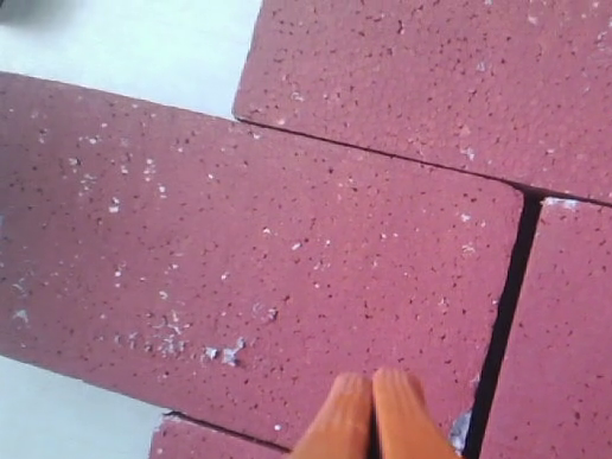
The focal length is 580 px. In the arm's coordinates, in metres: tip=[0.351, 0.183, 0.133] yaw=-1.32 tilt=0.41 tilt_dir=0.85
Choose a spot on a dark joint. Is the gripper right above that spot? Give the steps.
Dark joint: at (503, 314)
Spot straight below the gripper: (434, 340)
Error right in the image ≈ 0.026 m
Error up in the image ≈ 0.011 m
Image right, in the arm's axes = (cos(yaw), sin(yaw)) = (cos(-1.32), sin(-1.32)) = (0.248, -0.969)
Image up, in the arm's axes = (-sin(yaw), cos(yaw)) = (0.969, 0.248)
Move = error right × image right + error up × image up = 0.026 × (0.248, -0.969) + 0.011 × (0.969, 0.248) = (0.017, -0.022) m
New position = tip + move = (0.351, 0.183) + (0.017, -0.022) = (0.368, 0.161) m
Length of the move = √(0.017² + (-0.022)²) = 0.028 m
Lined up (within 0.02 m)? 0.028 ≥ 0.02, so no
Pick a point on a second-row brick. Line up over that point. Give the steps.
Second-row brick: at (273, 249)
Spot straight below the gripper: (434, 340)
Error right in the image ≈ -0.065 m
Error up in the image ≈ 0.033 m
Image right, in the arm's axes = (cos(yaw), sin(yaw)) = (cos(-1.32), sin(-1.32)) = (0.248, -0.969)
Image up, in the arm's axes = (-sin(yaw), cos(yaw)) = (0.969, 0.248)
Move = error right × image right + error up × image up = -0.065 × (0.248, -0.969) + 0.033 × (0.969, 0.248) = (0.016, 0.071) m
New position = tip + move = (0.351, 0.183) + (0.016, 0.071) = (0.367, 0.254) m
Length of the move = √(0.016² + 0.071²) = 0.073 m
Lined up before moving (within 0.02 m)? 0.073 ≥ 0.02, so no
